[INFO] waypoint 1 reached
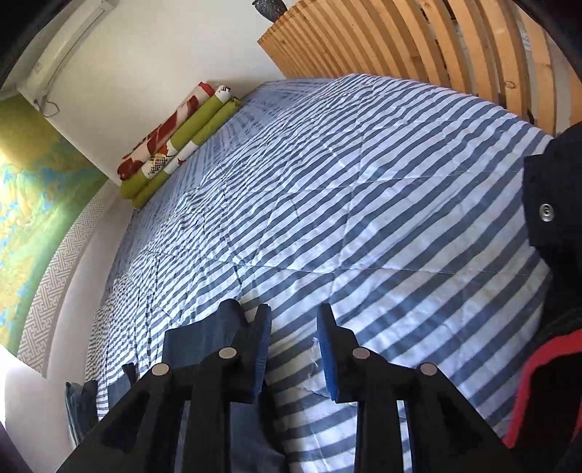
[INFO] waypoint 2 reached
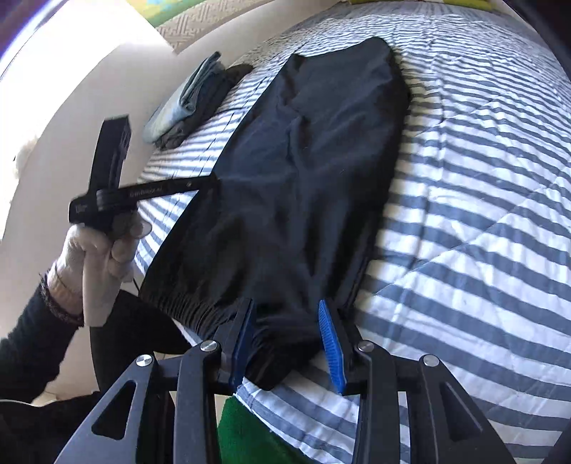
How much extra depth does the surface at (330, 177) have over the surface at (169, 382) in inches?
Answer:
~3.3 in
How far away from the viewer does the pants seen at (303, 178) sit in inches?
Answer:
~6.3 in
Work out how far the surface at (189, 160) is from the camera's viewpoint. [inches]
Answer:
~13.9 in
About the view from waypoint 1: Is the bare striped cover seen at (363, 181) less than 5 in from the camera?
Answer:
no
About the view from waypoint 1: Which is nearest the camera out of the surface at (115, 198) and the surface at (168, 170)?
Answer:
the surface at (168, 170)
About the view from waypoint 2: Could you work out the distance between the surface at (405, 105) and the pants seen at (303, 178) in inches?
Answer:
~5.2 in
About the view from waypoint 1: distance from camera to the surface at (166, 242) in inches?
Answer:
~17.8 in
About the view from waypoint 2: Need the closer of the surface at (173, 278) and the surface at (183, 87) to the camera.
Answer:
the surface at (173, 278)
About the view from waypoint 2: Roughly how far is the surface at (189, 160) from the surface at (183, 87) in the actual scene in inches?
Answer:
~8.5 in
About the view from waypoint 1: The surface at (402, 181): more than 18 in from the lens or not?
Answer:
no
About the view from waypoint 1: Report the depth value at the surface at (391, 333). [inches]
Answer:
~5.2 in
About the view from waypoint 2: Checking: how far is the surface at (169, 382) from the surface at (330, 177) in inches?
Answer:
~5.8 in
